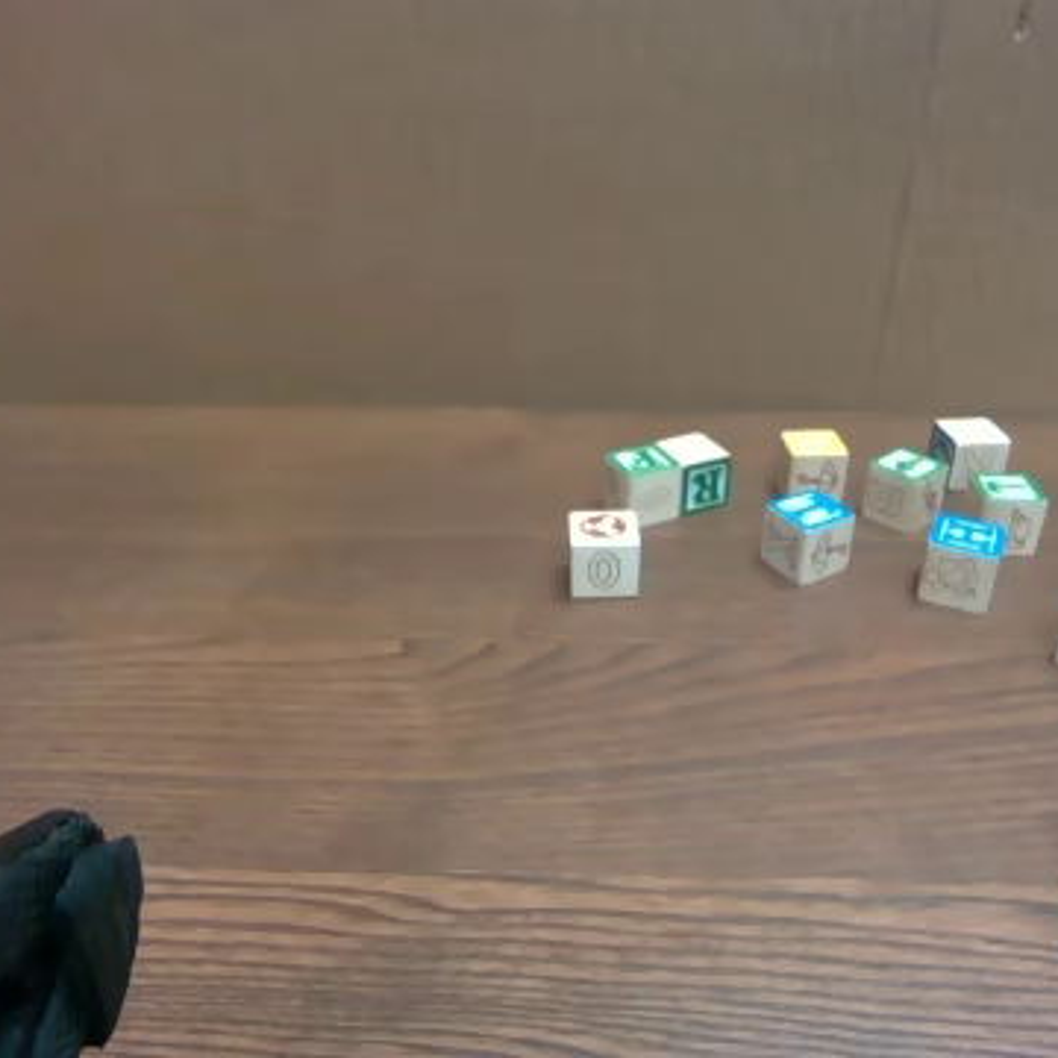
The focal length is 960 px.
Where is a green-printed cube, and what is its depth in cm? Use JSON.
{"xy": [1015, 501], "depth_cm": 44.8}
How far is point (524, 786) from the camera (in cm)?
33.3
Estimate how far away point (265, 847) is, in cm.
31.0
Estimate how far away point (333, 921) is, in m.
0.285
